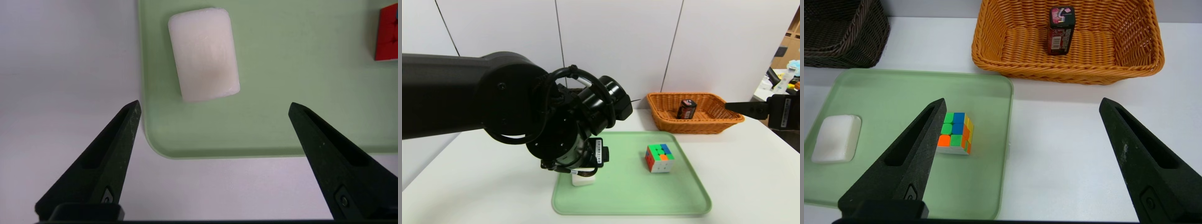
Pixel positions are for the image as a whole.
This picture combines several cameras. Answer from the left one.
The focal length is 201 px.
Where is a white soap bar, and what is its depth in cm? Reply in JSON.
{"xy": [203, 54], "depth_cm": 19.2}
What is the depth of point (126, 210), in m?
0.249
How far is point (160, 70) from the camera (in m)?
0.221
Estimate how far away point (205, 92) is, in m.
0.199
